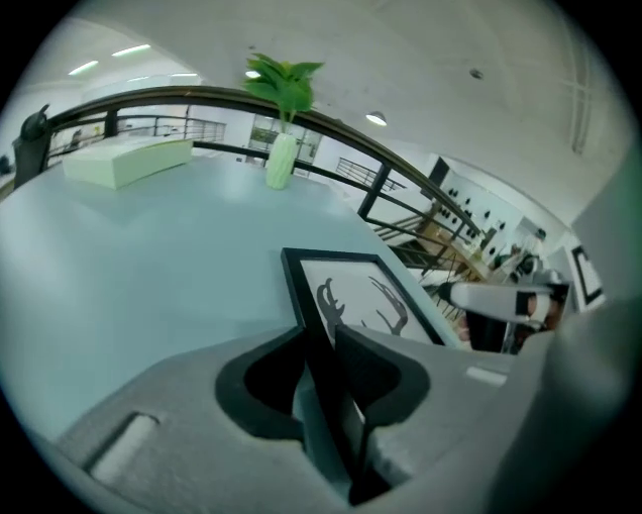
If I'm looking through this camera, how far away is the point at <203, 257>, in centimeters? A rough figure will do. 12
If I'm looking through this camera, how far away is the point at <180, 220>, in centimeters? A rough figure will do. 14
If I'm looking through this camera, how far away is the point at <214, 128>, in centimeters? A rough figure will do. 353
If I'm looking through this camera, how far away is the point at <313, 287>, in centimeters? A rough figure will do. 14
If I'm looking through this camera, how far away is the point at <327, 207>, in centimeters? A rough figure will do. 35
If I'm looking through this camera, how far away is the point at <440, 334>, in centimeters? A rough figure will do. 15
